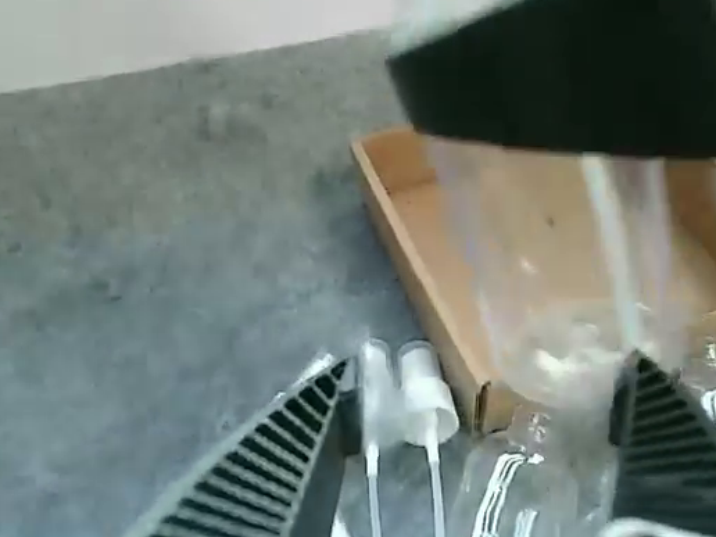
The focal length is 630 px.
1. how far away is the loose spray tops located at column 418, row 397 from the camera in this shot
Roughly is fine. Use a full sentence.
The range from the camera to the loose spray tops located at column 418, row 397 is 244mm.
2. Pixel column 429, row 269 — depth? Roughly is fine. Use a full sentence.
From the viewpoint of this photo, pixel column 429, row 269 is 309mm away.
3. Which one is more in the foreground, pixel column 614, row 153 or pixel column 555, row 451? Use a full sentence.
Of the two, pixel column 614, row 153 and pixel column 555, row 451, the one nearest the camera is pixel column 614, row 153.
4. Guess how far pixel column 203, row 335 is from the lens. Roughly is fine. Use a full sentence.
In this image, the depth of pixel column 203, row 335 is roughly 299mm.
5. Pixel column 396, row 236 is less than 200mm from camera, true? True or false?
False.
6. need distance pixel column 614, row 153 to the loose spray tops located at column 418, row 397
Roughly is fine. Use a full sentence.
The direct distance between pixel column 614, row 153 and the loose spray tops located at column 418, row 397 works out to 184mm.
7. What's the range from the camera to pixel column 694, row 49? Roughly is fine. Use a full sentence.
Relative to the camera, pixel column 694, row 49 sits at a depth of 59mm.
